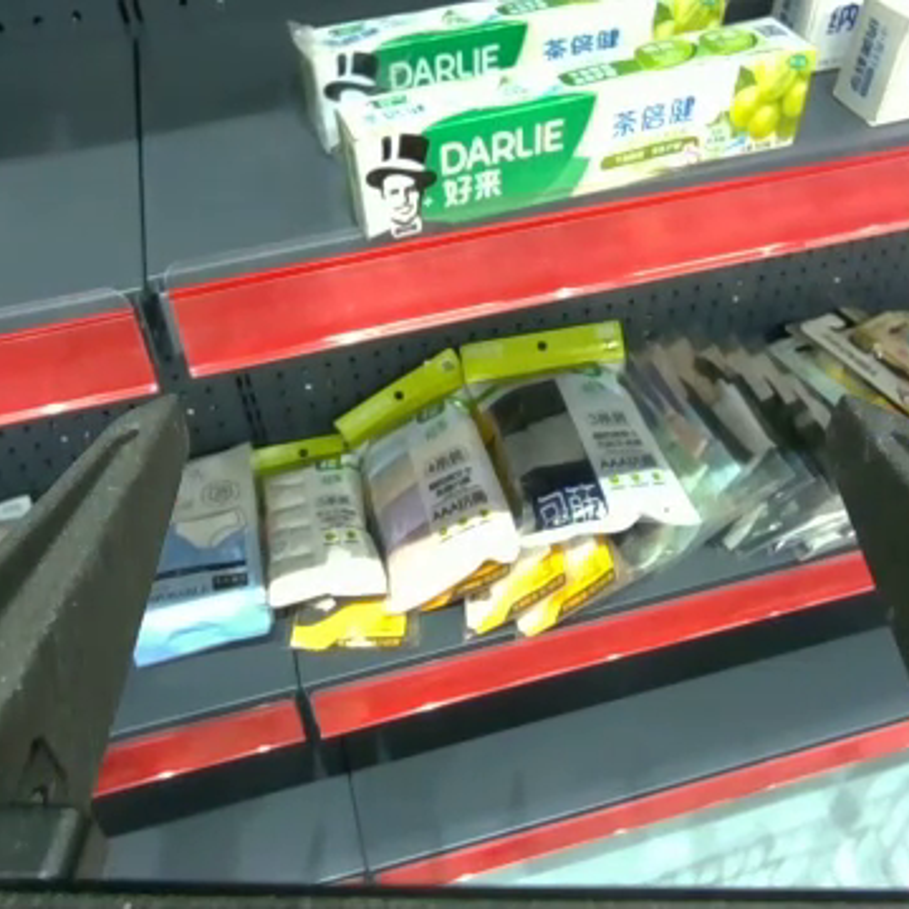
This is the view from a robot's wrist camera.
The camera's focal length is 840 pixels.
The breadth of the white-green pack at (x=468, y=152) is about 54 millimeters.
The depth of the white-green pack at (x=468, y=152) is 363 millimeters.
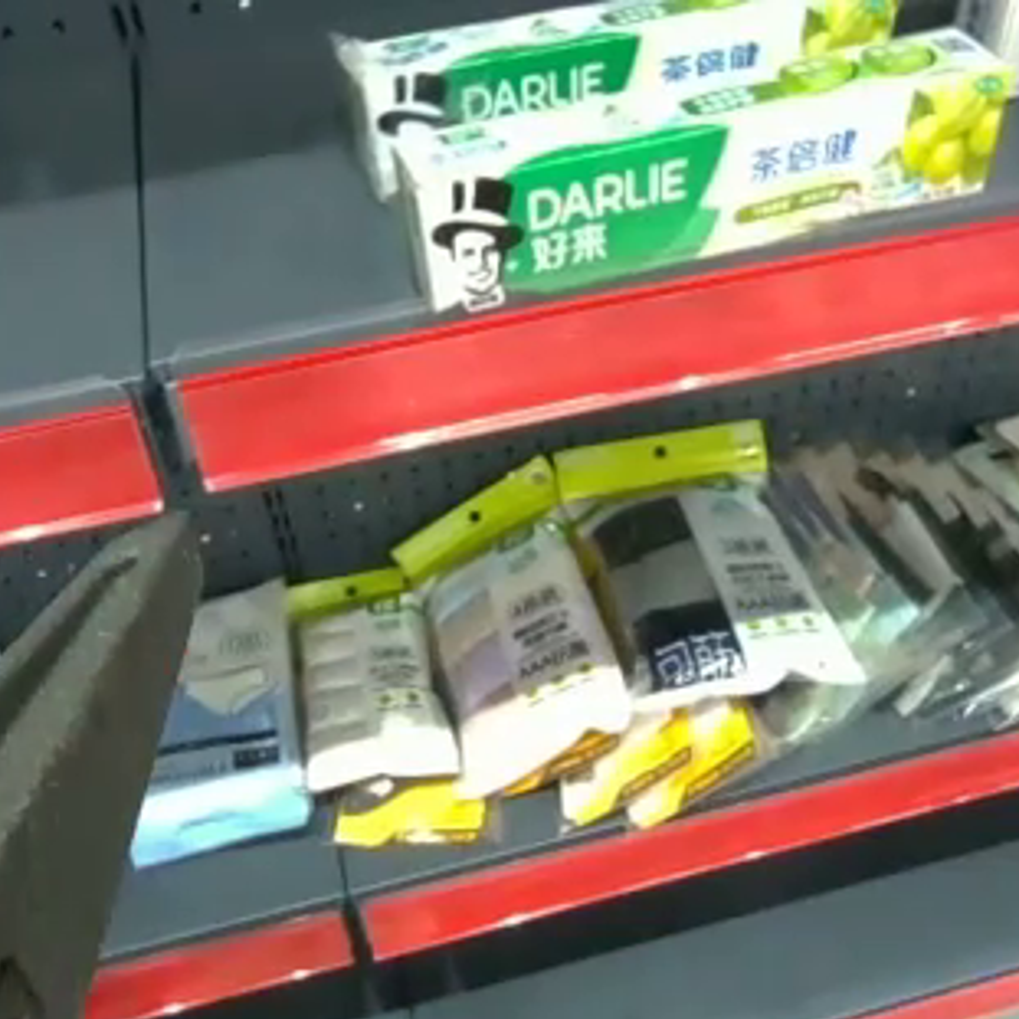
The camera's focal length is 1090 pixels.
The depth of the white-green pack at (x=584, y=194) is 365 millimeters.
